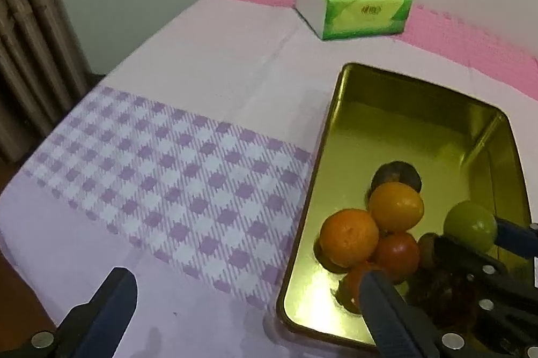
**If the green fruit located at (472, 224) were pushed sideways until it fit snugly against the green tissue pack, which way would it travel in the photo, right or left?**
Left.

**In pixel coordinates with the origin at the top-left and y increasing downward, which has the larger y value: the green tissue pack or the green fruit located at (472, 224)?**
The green fruit.

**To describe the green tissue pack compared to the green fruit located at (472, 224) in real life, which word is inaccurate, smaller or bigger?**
Smaller.

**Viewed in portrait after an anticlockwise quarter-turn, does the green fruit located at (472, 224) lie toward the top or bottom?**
Top.

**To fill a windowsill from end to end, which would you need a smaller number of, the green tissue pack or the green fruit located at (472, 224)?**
The green tissue pack.

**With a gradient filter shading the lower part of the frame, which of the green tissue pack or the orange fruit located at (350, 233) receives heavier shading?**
The orange fruit.

